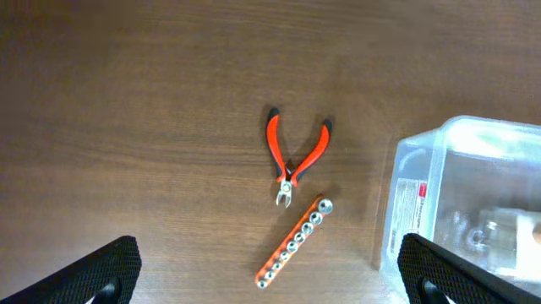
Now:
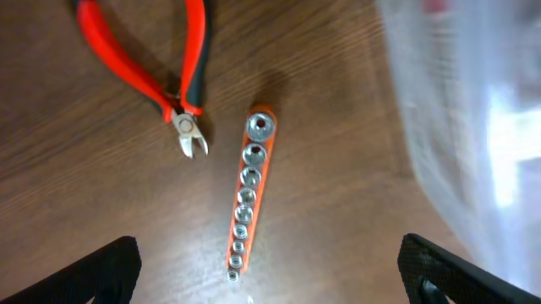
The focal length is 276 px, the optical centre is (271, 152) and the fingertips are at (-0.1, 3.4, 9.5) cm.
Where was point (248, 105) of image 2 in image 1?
[316, 193]
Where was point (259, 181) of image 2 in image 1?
[310, 233]
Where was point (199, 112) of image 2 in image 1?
[296, 185]
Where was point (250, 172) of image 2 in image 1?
[308, 226]
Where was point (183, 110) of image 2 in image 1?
[289, 179]
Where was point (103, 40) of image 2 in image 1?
[275, 132]
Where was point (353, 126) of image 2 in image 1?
[359, 227]
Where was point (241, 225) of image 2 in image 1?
[286, 253]
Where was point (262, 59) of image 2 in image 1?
[334, 176]
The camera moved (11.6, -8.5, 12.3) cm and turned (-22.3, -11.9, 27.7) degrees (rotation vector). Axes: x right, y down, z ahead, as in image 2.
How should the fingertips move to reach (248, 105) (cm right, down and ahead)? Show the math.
Same point in image 1: (316, 193)
Lens distortion: small
With the camera's turn undone = (316, 193) rotated by (22.3, 11.9, -27.7) degrees = (367, 43)
Parallax in x = 367 − 248 = 119 px
Pixels from centre = 367 − 271 = 96 px
Depth = (focal length × move right − pixels from centre × move ahead) ÷ parallax = (276 × 11.6 − 96 × 12.3) ÷ 119 = (3201.6 − 1180.8) ÷ 119 = 2020.8 ÷ 119 = 17.0 cm
Right of the camera = (x − centre x) × depth ÷ focal length = (248 − 271) × 17.0 ÷ 276 = -1.4 cm
Down from the camera = (y − centre y) × depth ÷ focal length = (105 − 152) × 17.0 ÷ 276 = -2.9 cm
Offset = (right, down, depth) − fingertips = (-1.4, -2.9, 17.0) − (-0.1, 3.4, 9.5) = (-1.3, -6.3, 7.5) cm
Between the fingers? no
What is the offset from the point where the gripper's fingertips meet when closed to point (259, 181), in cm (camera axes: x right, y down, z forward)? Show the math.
Same point in image 1: (310, 233)
Lens distortion: small
With the camera's turn undone = (310, 233) rotated by (22.3, 11.9, -27.7) degrees = (377, 86)
Parallax in x = 377 − 259 = 118 px
Pixels from centre = 377 − 271 = 106 px
Depth = (focal length × move right − pixels from centre × move ahead) ÷ parallax = (276 × 11.6 − 106 × 12.3) ÷ 118 = (3201.6 − 1303.8) ÷ 118 = 1897.8 ÷ 118 = 16.1 cm
Right of the camera = (x − centre x) × depth ÷ focal length = (259 − 271) × 16.1 ÷ 276 = -0.7 cm
Down from the camera = (y − centre y) × depth ÷ focal length = (181 − 152) × 16.1 ÷ 276 = 1.7 cm
Offset = (right, down, depth) − fingertips = (-0.7, 1.7, 16.1) − (-0.1, 3.4, 9.5) = (-0.6, -1.7, 6.6) cm
Between the fingers? no
